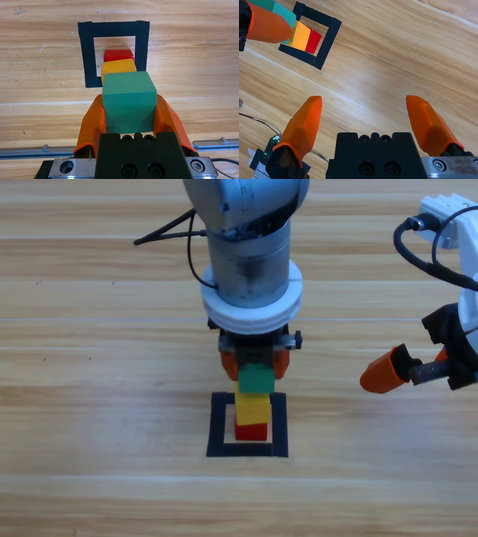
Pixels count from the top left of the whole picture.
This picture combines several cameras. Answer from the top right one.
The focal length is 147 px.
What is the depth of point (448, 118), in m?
0.273
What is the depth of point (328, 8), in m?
0.281
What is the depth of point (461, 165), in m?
0.073
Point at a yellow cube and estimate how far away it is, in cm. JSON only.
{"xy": [301, 35], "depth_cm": 22.9}
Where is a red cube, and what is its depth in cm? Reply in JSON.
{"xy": [314, 41], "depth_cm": 27.4}
